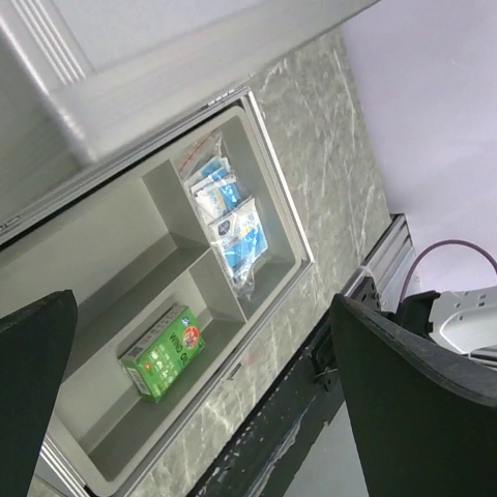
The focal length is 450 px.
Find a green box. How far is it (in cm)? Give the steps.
Pixel: (154, 361)
Edge pixels: (134, 383), (197, 321)
Size in pixels = sqrt((197 - 134)^2 + (383 - 321)^2) = 88 px
Physical size: about 5.8 cm
Depth = focal length * physical size / size in pixels = 450 * 5.8 / 88 = 29.7 cm
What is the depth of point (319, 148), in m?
0.627
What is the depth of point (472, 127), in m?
0.687
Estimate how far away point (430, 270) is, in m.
0.865
